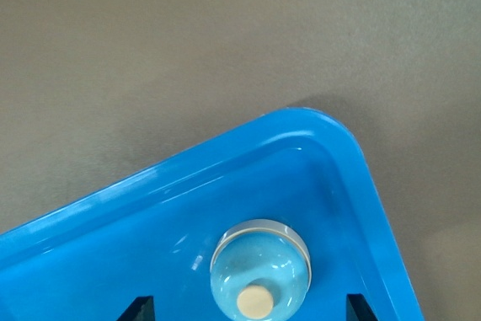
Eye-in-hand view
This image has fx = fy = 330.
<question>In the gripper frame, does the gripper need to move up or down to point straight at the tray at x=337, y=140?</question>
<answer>up</answer>
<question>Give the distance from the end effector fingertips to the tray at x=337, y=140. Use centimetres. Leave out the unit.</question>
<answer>9.2</answer>
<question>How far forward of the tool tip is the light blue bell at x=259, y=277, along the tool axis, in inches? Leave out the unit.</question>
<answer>0.6</answer>
